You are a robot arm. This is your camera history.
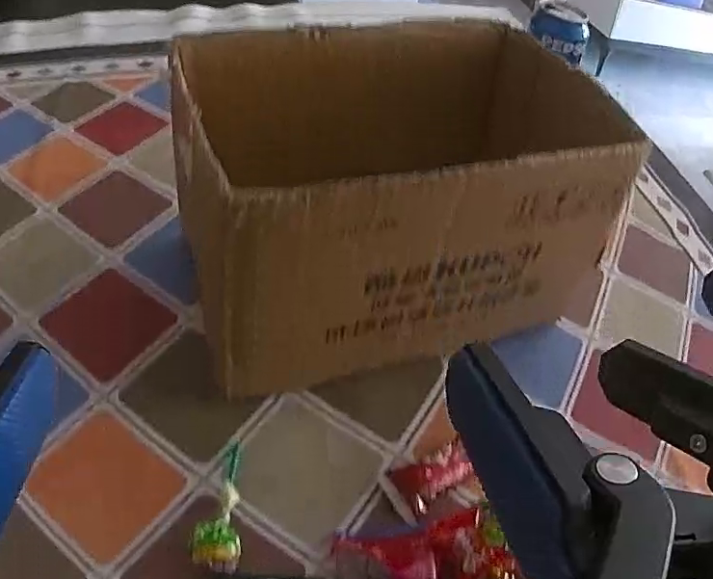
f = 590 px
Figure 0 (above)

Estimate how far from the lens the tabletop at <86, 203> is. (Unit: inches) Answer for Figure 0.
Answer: 16.0 inches
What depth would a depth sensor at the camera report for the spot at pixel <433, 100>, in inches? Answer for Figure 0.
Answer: 15.1 inches
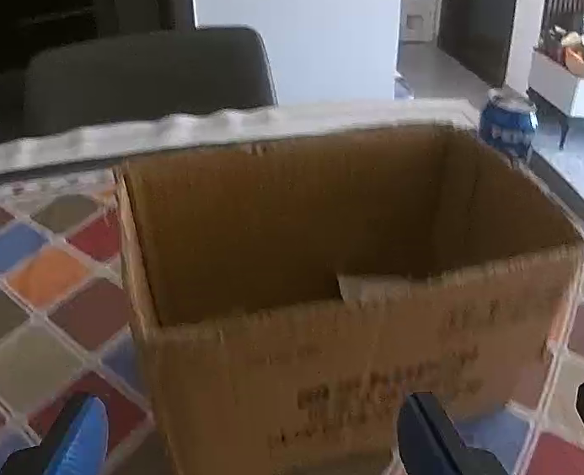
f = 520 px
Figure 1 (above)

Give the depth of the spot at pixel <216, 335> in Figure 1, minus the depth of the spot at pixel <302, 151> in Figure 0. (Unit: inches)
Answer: -7.2 inches
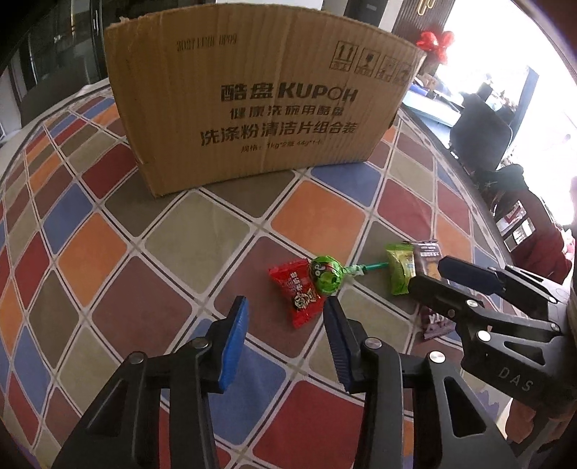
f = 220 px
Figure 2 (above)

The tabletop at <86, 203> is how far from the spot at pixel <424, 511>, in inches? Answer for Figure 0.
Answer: 12.5 inches
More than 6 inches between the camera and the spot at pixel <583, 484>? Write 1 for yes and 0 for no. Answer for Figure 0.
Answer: 0
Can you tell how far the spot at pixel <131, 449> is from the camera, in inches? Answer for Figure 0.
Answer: 11.6 inches
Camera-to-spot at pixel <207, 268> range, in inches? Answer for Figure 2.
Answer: 6.0 inches
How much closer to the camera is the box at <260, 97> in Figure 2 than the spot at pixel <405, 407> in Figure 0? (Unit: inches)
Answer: 8.6 inches
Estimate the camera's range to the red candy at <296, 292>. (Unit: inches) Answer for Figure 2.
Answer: 5.5 inches
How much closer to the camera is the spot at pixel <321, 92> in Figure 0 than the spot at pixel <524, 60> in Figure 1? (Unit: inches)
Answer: 84.2 inches
